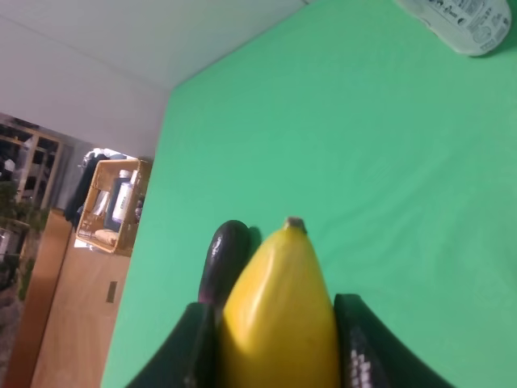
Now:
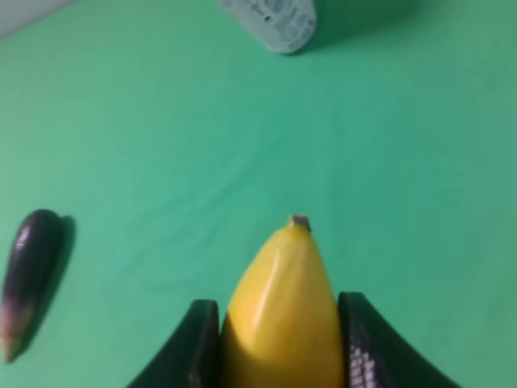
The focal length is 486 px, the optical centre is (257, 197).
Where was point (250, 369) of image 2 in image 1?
moved
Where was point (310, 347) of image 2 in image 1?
moved
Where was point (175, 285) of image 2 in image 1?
[360, 291]
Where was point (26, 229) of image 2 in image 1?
[220, 236]
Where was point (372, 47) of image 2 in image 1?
out of view
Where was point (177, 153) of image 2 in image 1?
[358, 164]
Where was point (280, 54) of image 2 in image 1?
[470, 57]
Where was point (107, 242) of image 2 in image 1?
hidden
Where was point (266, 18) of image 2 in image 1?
[460, 20]
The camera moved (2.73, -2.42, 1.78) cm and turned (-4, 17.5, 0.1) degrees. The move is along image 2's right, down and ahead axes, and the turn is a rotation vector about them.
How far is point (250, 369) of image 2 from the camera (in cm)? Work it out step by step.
Same point in image 1: it moved, so can't triangulate
Depth by eye ≈ 10.0 cm
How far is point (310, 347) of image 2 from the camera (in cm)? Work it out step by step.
Same point in image 1: it moved, so can't triangulate
Depth by eye ≈ 9.9 cm
